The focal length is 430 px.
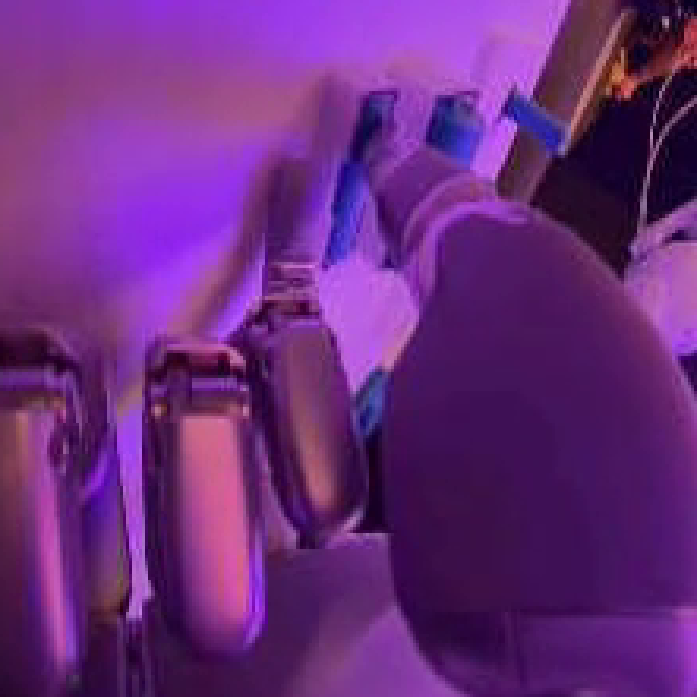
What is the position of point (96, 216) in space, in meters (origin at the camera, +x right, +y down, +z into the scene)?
(-0.054, -0.021, 0.079)

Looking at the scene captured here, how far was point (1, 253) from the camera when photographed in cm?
6.4

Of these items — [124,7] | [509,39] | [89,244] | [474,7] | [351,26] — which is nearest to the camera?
[124,7]

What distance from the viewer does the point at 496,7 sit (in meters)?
0.171

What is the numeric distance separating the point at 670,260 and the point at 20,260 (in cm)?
45.8

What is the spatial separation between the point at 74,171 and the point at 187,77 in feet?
0.094

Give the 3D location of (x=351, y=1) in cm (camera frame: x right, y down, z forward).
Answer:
(0.1, -7.7, 10.2)

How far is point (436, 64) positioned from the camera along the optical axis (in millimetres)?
156

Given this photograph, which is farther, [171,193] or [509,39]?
[509,39]

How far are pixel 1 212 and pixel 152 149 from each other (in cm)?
3.3

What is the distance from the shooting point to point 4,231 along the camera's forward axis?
0.062 meters

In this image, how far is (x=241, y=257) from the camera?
4.98 inches

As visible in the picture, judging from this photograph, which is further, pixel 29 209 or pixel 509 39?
pixel 509 39

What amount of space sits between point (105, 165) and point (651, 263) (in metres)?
0.436

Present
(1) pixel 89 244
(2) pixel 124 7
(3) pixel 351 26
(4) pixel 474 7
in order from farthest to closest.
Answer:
(4) pixel 474 7 → (3) pixel 351 26 → (1) pixel 89 244 → (2) pixel 124 7

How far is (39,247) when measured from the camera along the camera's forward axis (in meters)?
0.071

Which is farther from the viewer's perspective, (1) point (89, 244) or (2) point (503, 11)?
(2) point (503, 11)

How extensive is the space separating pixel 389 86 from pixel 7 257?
10.9 centimetres

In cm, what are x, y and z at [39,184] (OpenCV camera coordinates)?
(-5.8, -2.3, 6.4)

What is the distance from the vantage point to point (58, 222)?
0.071 m

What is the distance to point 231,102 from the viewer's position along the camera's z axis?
91 mm

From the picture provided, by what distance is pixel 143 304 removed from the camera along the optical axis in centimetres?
10.4
